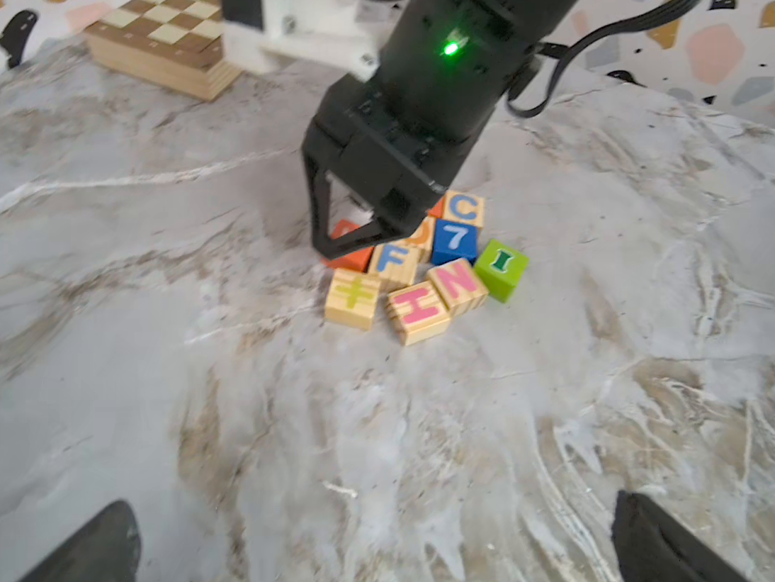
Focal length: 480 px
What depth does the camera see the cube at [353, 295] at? Roughly 0.293 metres.
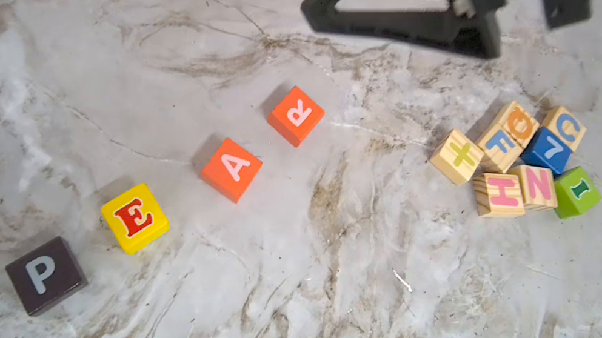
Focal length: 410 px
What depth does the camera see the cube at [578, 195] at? Roughly 0.321 metres.
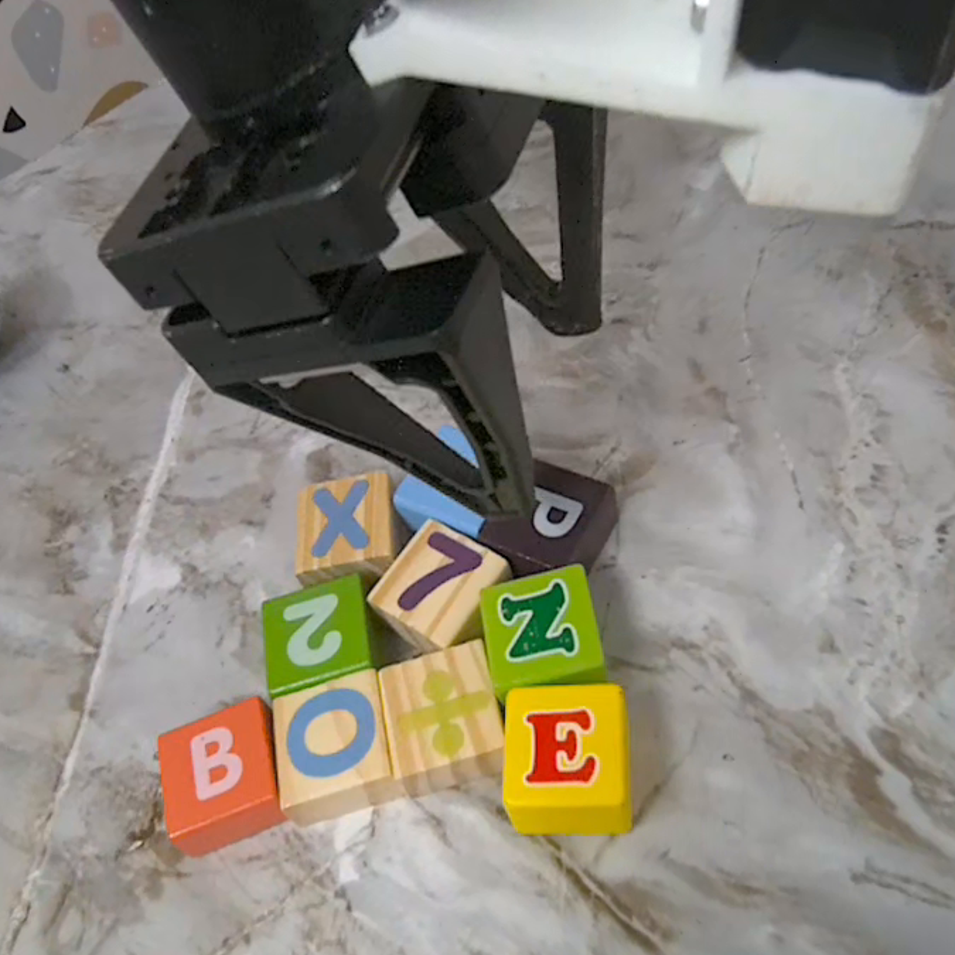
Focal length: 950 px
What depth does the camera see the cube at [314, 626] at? Roughly 0.262 metres.
